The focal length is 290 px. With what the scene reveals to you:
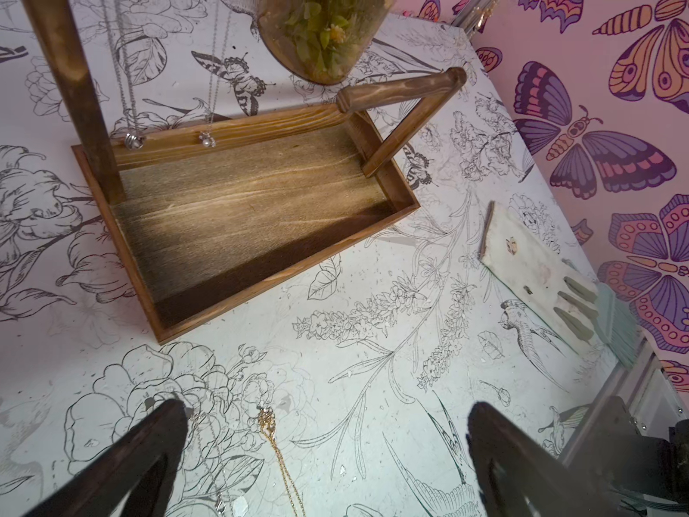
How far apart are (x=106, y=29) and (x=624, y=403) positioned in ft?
2.73

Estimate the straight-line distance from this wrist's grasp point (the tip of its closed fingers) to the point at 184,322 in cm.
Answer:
15.1

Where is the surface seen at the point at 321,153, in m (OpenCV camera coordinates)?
(-0.030, -0.122, 0.355)

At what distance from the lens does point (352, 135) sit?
388mm

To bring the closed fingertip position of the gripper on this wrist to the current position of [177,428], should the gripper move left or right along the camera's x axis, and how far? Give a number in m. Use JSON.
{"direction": "left", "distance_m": 0.044}

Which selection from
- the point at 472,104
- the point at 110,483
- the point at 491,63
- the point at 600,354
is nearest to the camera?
the point at 110,483

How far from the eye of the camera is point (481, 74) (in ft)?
2.13

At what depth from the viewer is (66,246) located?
20.9cm

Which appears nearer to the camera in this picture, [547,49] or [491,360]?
[491,360]

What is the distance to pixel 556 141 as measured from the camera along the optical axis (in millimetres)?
640

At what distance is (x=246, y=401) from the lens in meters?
0.24

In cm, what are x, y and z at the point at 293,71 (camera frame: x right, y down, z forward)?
(-6.7, -23.0, 37.4)

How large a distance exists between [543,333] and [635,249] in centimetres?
30.8

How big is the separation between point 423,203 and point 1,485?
1.501ft

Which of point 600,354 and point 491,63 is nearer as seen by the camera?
point 600,354

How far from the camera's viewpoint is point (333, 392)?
0.28 m

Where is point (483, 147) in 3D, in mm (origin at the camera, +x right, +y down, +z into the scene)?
(260, -196, 556)

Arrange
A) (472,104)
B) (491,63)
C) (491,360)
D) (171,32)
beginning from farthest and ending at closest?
(491,63) → (472,104) → (491,360) → (171,32)

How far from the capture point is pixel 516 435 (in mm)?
83

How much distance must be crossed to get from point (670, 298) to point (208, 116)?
32.24 inches

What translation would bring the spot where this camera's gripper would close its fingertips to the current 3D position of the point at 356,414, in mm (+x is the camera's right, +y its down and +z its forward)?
(16, 91, 186)

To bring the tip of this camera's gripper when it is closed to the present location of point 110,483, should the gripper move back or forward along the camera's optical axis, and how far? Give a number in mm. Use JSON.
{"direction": "back", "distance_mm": 35}

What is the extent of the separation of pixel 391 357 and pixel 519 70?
2.239 ft

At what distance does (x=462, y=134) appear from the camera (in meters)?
0.54

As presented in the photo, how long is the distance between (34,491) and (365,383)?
246 millimetres

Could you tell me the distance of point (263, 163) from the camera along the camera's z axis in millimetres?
311

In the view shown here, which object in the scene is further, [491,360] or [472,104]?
[472,104]
